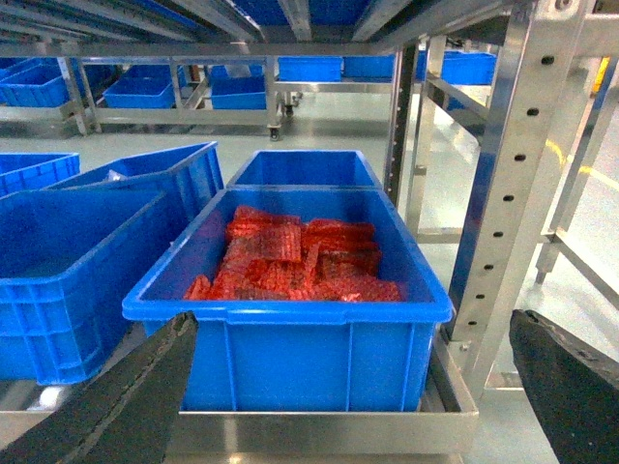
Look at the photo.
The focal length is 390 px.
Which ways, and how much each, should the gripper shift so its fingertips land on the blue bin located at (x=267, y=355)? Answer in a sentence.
For the tool tip to get to the blue bin located at (x=267, y=355), move it 6.6 centimetres to the left, 25.3 centimetres down and 22.8 centimetres forward.
